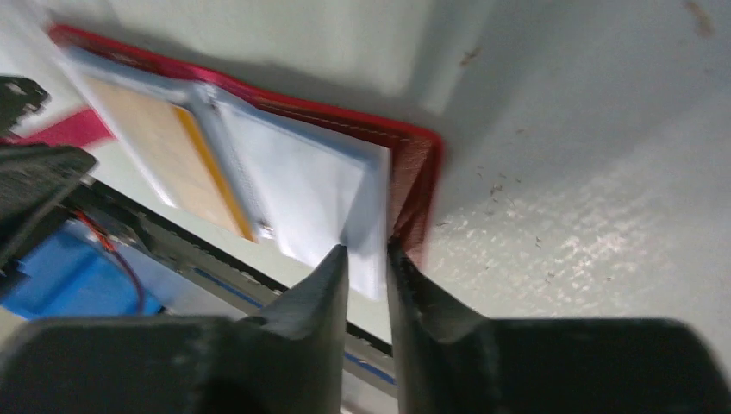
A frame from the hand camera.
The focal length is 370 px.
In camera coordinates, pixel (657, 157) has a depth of 7.8 centimetres.
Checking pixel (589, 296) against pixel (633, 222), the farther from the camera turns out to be pixel (589, 296).
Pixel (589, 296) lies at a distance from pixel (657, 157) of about 6.2 centimetres.
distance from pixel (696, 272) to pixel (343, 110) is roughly 10.5 centimetres
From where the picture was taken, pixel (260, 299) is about 31.9 centimetres away.
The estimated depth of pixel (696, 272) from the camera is 9.6 centimetres.
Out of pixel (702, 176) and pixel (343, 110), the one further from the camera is pixel (343, 110).
